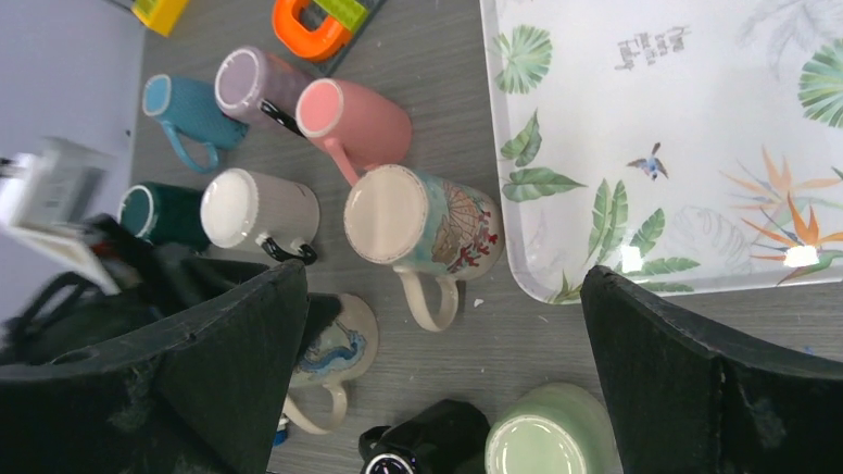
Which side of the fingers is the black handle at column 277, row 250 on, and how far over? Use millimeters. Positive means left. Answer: 178
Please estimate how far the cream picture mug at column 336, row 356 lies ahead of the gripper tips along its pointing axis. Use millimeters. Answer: 103
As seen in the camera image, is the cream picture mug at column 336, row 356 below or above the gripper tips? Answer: below
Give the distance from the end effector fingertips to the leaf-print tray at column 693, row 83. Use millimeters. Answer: 339
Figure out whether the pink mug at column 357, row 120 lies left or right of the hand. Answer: left
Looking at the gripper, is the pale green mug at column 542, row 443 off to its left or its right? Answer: right
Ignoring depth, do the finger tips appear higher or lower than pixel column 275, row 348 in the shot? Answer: higher
